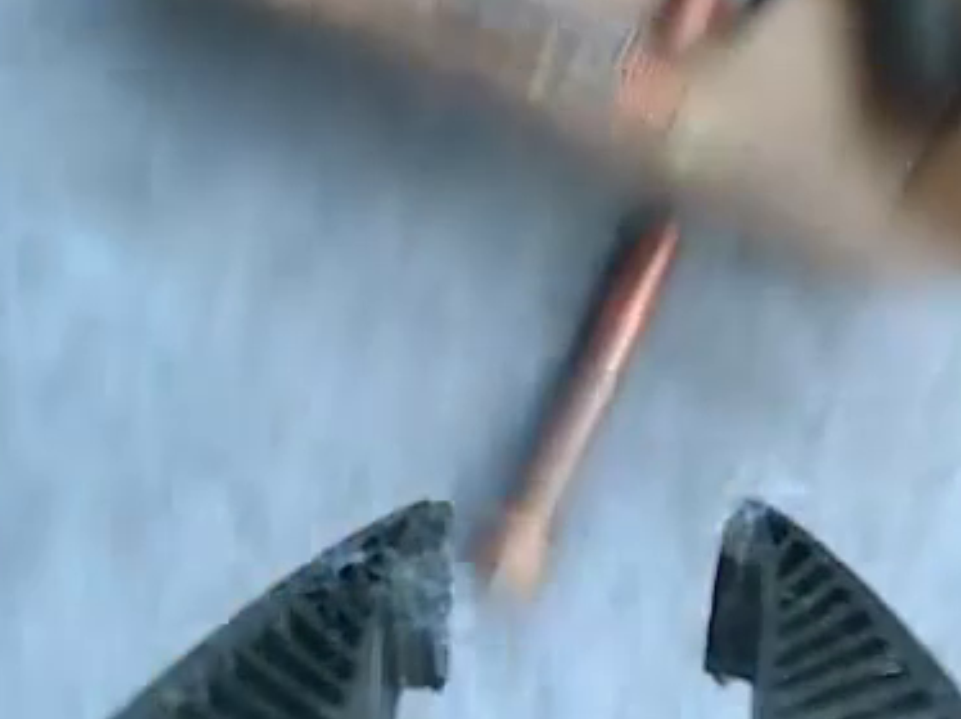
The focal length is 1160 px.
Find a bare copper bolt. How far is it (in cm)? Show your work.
Location: (520, 553)
Opposite edges: (502, 589), (675, 219)
Apparent span = √((675 − 502)² + (589 − 219)²) = 408 px
Physical span ≈ 7.3 cm
Distance from the camera = focal length × physical span / apparent span = 1160 × 7.3 / 408 = 20.8 cm
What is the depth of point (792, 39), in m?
0.217
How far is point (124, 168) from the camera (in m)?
0.206
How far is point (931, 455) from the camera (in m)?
0.219
